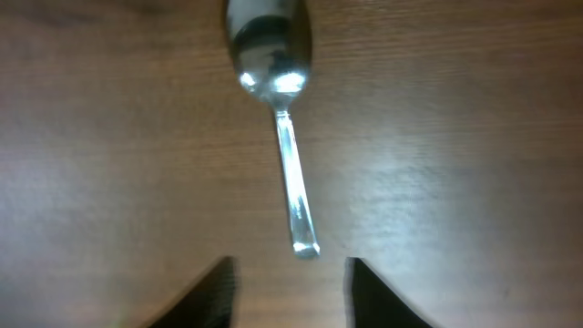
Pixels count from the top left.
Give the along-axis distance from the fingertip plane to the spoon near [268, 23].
8.6 cm
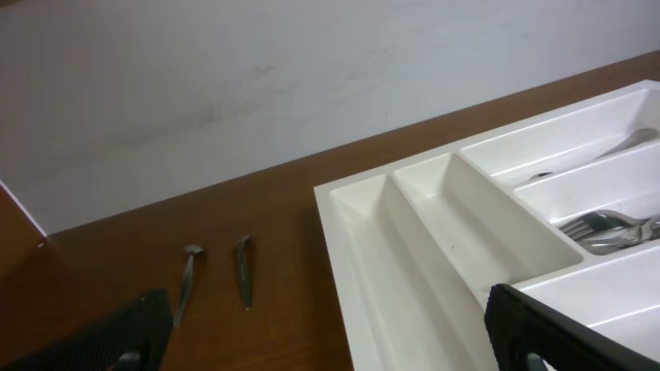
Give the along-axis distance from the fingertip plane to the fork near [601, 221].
18.2 cm
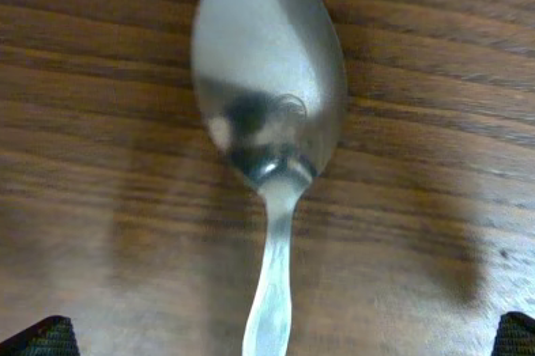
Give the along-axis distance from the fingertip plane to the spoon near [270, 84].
0.6 cm
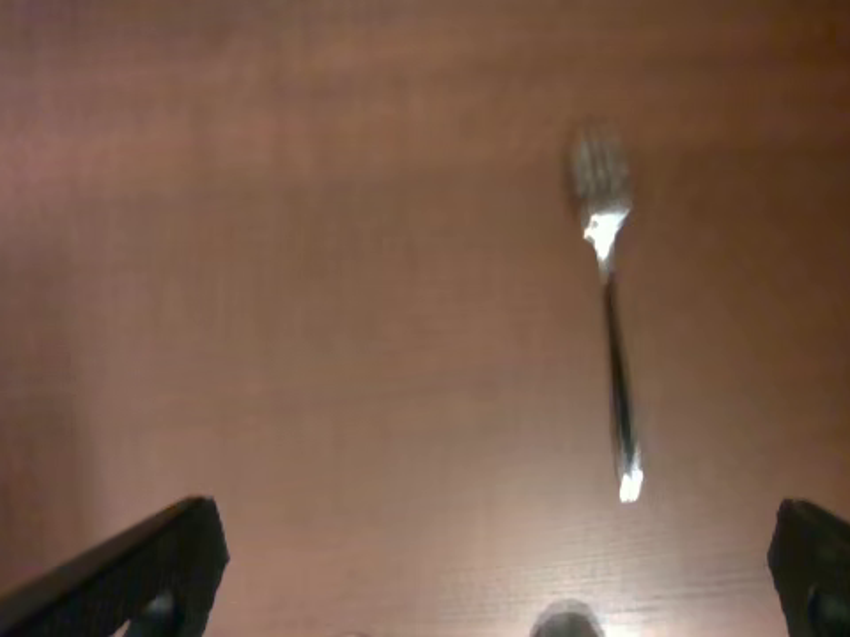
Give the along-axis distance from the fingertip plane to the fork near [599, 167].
26.4 cm
